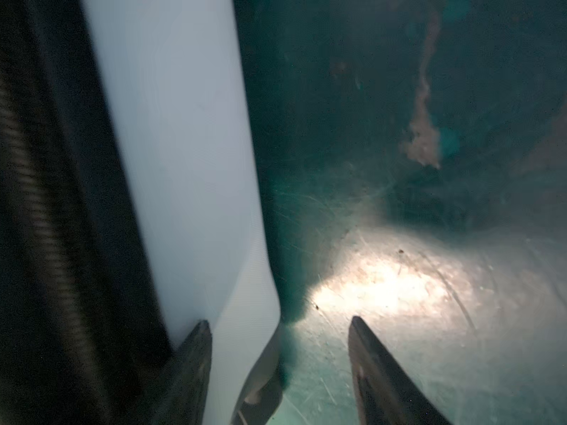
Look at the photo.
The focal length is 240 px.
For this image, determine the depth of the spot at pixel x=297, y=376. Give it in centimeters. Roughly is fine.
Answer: approximately 19 centimeters
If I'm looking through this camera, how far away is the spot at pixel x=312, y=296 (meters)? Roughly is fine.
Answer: approximately 0.16 meters
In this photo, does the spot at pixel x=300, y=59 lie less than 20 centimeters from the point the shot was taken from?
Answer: yep
